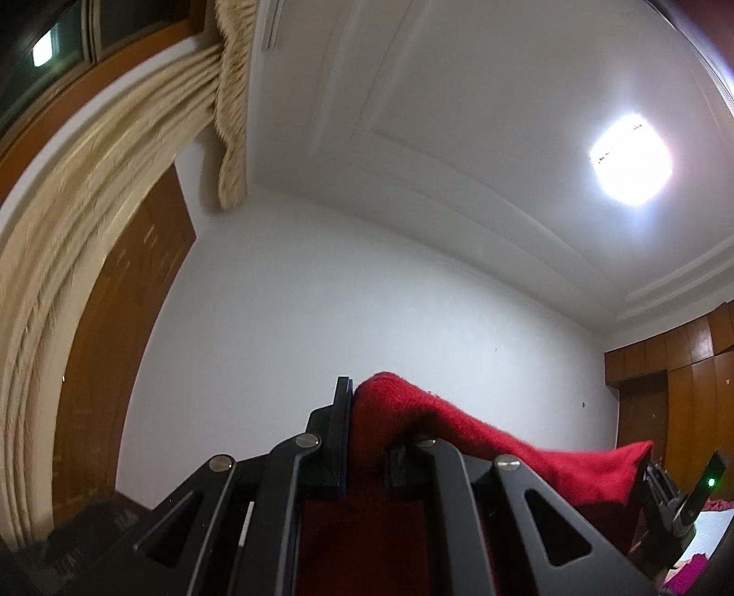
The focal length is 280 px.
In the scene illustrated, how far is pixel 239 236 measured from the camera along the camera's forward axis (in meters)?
1.964

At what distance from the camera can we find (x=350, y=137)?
144.1cm

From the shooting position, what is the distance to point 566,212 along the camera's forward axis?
1526 millimetres

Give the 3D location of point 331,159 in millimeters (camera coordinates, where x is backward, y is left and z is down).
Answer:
(-1610, 198, -974)

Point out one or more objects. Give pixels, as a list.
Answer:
- magenta cloth (688,576)

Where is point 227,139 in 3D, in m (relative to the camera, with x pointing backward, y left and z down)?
(-1.219, 0.753, -0.960)

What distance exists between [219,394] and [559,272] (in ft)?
9.583

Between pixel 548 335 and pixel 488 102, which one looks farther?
pixel 548 335

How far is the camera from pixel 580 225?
1.572 metres

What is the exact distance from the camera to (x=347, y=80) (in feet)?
3.515

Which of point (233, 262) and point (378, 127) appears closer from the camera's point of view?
point (378, 127)

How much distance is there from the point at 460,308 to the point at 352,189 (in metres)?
1.302

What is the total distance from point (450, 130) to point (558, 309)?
238.9cm

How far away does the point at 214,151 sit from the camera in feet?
4.403

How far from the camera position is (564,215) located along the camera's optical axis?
1.552 meters

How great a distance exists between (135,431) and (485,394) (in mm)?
2693

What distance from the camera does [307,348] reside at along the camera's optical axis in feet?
6.082

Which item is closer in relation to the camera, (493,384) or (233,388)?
(233,388)
